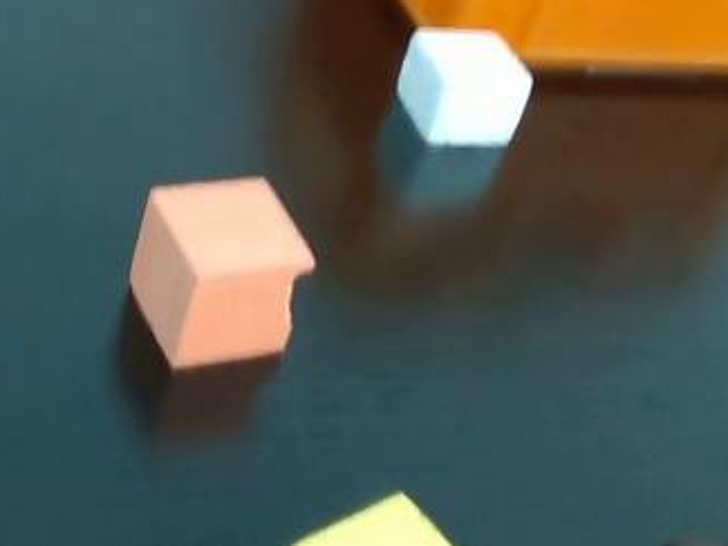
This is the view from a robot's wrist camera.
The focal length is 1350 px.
The camera sees the surface at 5,399 at a depth of 35.7 centimeters.
Given the surface at 68,242 and the surface at 563,168, the farther one from the lens is the surface at 563,168.
The surface at 538,202 sits 50.0 centimeters from the camera.
